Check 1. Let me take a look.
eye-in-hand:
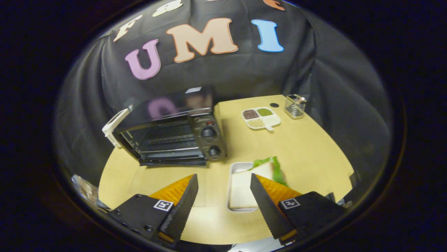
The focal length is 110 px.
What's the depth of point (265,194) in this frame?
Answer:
8.3 cm or so.
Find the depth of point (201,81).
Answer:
63.8 cm.
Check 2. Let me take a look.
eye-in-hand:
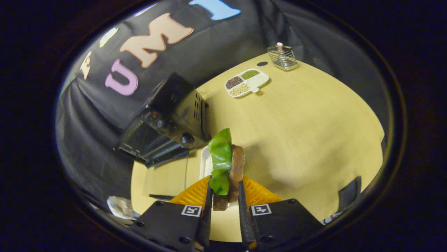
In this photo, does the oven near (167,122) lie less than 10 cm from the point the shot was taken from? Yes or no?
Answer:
No
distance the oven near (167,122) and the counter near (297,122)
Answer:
Estimated: 29.1 cm.
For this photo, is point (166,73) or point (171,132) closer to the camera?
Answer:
Point (171,132) sits closer.
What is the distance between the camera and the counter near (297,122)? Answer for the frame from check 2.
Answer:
22.9 cm from the camera.
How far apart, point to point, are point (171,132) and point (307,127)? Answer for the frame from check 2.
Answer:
Approximately 31.5 cm.
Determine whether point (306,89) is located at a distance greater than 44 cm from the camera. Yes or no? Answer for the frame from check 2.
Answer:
No
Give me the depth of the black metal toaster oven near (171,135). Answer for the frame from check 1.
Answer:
The camera is 42.1 cm from the black metal toaster oven near (171,135).
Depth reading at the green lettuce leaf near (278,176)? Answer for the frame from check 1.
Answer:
I'd estimate 17.6 cm.
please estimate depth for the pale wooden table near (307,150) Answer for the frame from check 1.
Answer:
It's 32.8 cm away.
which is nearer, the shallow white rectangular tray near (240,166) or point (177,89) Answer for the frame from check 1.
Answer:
It's the shallow white rectangular tray near (240,166).
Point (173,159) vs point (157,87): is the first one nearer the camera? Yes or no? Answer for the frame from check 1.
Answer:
Yes
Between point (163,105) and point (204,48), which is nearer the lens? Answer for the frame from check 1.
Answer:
point (163,105)
